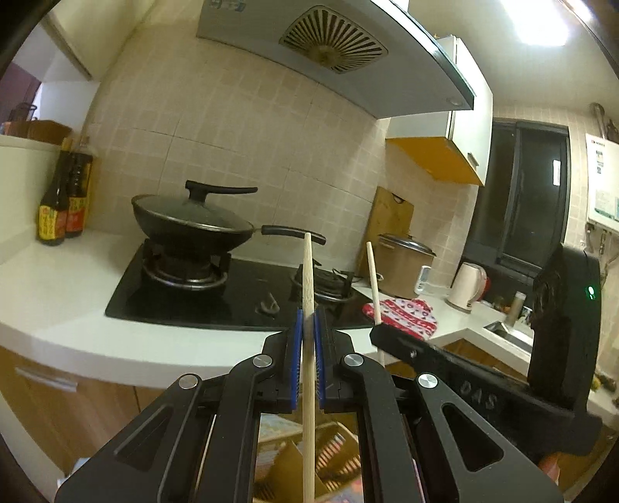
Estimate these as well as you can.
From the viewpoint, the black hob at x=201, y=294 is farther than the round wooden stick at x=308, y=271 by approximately 30 cm.
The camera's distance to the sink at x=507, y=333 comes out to 84 cm.
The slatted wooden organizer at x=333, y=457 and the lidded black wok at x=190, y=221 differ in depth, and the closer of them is the slatted wooden organizer.
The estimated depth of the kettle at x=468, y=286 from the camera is 99 cm.
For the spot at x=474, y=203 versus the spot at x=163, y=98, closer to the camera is the spot at x=163, y=98.
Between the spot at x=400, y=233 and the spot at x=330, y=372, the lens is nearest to the spot at x=330, y=372.
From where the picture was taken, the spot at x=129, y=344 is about 24 cm away.
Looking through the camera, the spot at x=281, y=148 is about 82 cm away.
